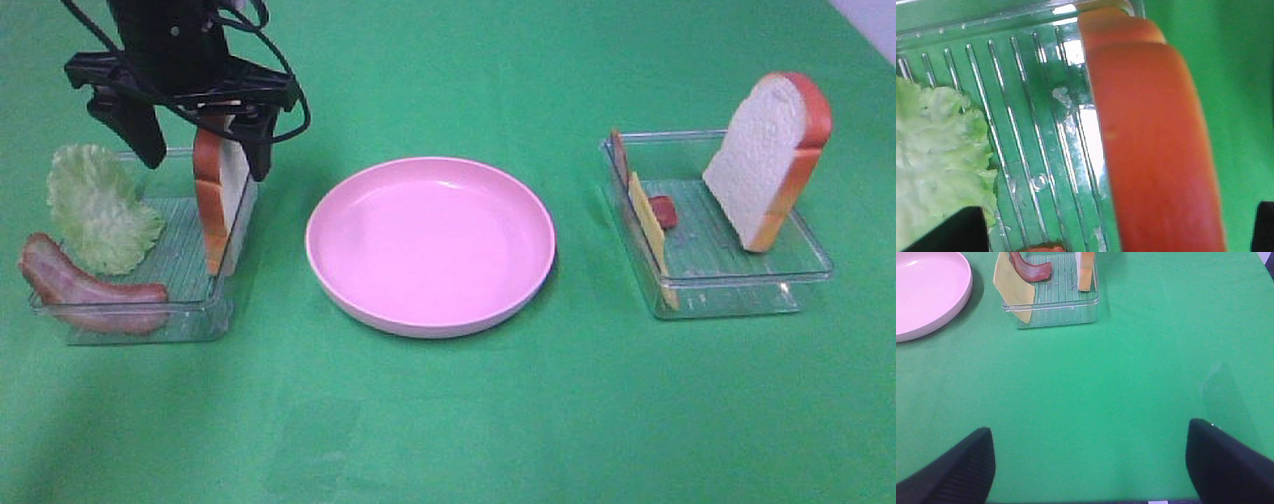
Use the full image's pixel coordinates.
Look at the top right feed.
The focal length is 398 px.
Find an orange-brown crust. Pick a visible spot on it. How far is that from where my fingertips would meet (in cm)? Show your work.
Where the fingertips would meet: at (1119, 232), depth ≈ 12.1 cm
Orange-brown crust: at (1157, 194), depth ≈ 6.4 cm
Forward = object depth - fingertip depth = 6.4 - 12.1 = -5.7 cm
Right of the fingertips ≈ 0.6 cm
Down from the fingertips ≈ -2.1 cm
Straight-line distance = √(forward² + right² + down²) = √((-5.7)² + 0.6² + (-2.1)²) = 6.1 cm
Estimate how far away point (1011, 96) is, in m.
0.201
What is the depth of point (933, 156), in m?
0.198
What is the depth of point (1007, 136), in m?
0.207
